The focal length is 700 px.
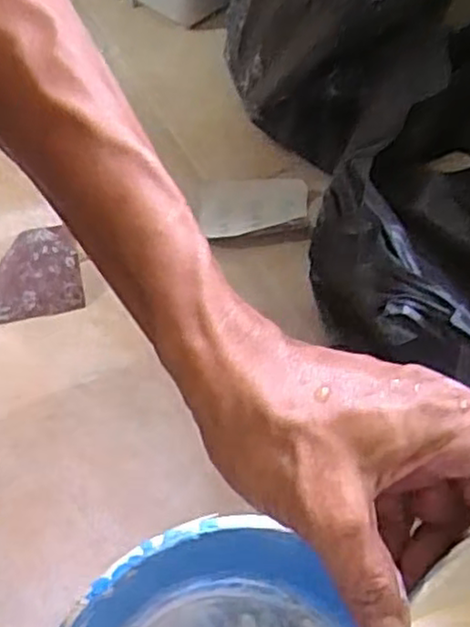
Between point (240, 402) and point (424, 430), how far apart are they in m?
0.061

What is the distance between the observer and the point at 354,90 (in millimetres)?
623

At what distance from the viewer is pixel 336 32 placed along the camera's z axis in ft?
1.646

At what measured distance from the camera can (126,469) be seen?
54.5 cm

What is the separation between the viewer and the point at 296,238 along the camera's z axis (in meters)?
0.655

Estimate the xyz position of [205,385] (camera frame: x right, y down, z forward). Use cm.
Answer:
(-1.1, 2.6, 25.0)

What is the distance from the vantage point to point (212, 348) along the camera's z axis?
249 mm

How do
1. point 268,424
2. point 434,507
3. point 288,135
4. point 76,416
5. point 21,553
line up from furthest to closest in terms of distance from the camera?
point 288,135 > point 76,416 > point 21,553 > point 434,507 > point 268,424

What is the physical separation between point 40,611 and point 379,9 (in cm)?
49.0

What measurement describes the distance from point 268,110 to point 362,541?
0.499 meters

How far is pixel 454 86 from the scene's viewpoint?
54.1 cm

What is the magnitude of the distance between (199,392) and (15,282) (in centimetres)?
38.4

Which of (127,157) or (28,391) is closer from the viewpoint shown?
(127,157)

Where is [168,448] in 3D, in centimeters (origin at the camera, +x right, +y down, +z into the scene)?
(-5.3, 10.7, 54.9)

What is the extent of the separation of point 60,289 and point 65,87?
1.145ft

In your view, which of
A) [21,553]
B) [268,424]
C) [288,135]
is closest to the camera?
[268,424]

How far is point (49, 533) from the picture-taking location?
20.52 inches

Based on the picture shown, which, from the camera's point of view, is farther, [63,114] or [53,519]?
[53,519]

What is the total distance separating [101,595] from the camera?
328 mm

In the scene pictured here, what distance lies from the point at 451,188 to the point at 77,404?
33.0cm

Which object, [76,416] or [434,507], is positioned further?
[76,416]

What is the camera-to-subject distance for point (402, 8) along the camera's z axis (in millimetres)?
505

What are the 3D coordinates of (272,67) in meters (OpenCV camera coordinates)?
(0.030, -0.205, 0.589)
